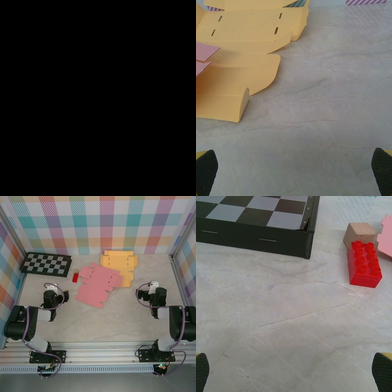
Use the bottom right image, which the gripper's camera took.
Q1. How far must the end effector move forward until its tips are level with the small tan block at x=360, y=234?
a. 17 cm
b. 10 cm
A1. a

Q2. You're looking through the wrist camera. How would you move to aim straight at the small tan block at x=360, y=234?
a. 10 cm to the right; 5 cm up
b. 10 cm to the left; 5 cm down
c. 10 cm to the left; 5 cm up
d. 10 cm to the right; 5 cm down
A2. a

